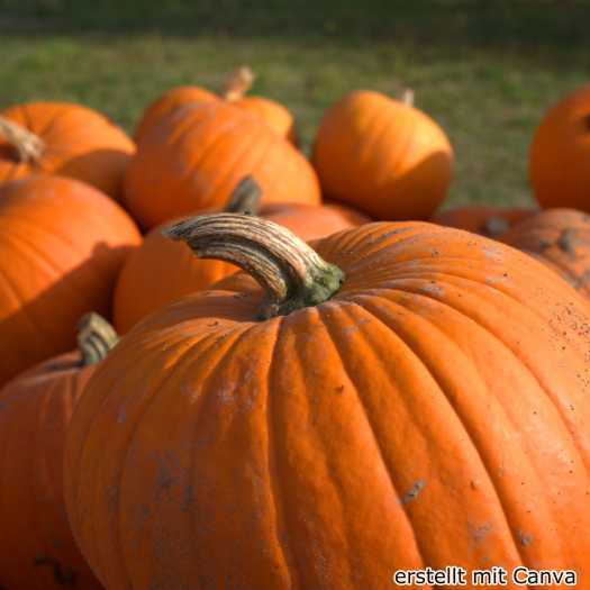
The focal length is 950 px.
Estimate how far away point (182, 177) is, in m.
1.071
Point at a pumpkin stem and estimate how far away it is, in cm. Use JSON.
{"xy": [262, 259], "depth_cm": 66.2}
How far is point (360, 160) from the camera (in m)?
1.223
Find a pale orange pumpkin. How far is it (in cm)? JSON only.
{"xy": [382, 157], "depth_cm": 121.1}
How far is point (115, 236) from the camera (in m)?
1.040
